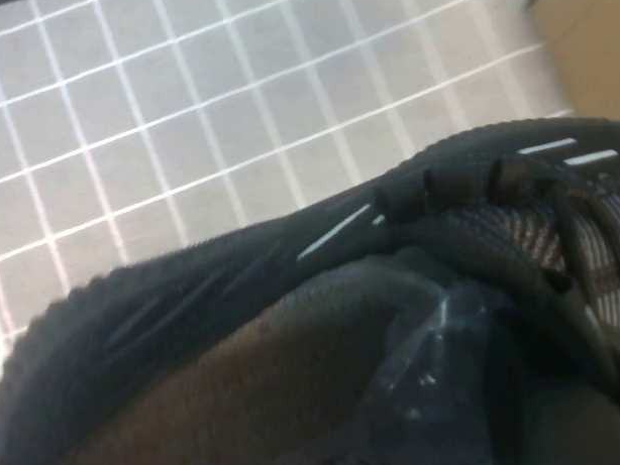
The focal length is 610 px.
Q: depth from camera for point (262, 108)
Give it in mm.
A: 405 millimetres
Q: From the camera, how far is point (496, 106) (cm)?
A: 40.8 centimetres
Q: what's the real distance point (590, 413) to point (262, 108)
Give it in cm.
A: 34.8 centimetres
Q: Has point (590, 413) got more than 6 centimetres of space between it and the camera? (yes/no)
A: yes
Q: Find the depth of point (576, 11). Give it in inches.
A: 14.1 inches
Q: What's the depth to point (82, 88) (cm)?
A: 40.4 centimetres
